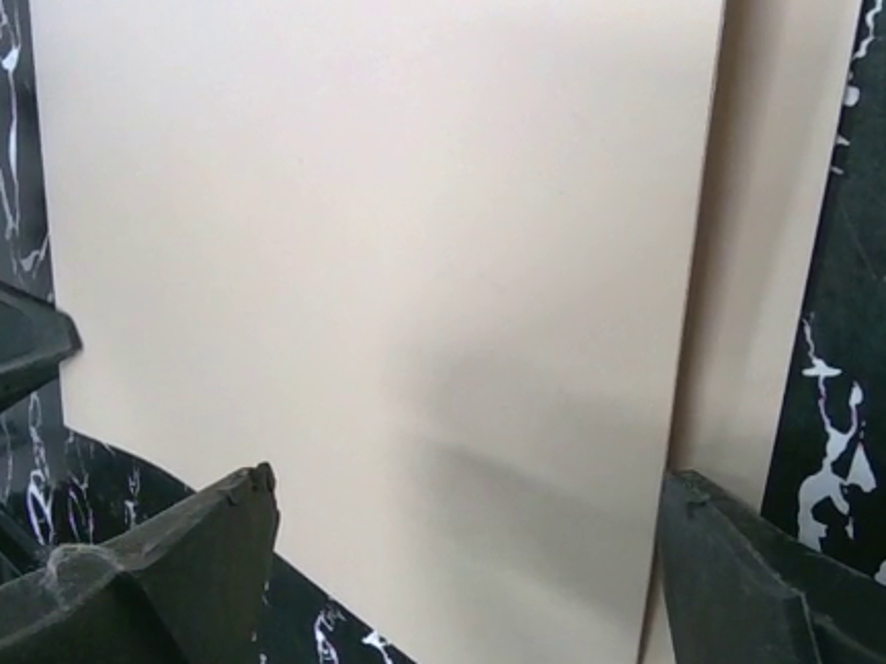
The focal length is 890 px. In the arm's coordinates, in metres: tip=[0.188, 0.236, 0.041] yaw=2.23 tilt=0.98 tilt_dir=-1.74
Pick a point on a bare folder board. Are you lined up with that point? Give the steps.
Bare folder board: at (374, 78)
Where the gripper would land, going straight down: (567, 457)
Error right in the image ~ -0.052 m
Error up in the image ~ 0.073 m
Image right, in the arm's axes = (cos(yaw), sin(yaw)) = (cos(2.23), sin(2.23)) = (-0.612, 0.790)
Image up, in the arm's axes = (-sin(yaw), cos(yaw)) = (-0.790, -0.612)
Move = error right * image right + error up * image up = -0.052 * (-0.612, 0.790) + 0.073 * (-0.790, -0.612) = (-0.026, -0.086) m
New position = tip + move = (0.188, 0.236) + (-0.026, -0.086) = (0.162, 0.150) m
Distance to move = sqrt((-0.026)**2 + (-0.086)**2) = 0.090 m
Lined up (within 0.02 m)? 0.090 >= 0.02, so no
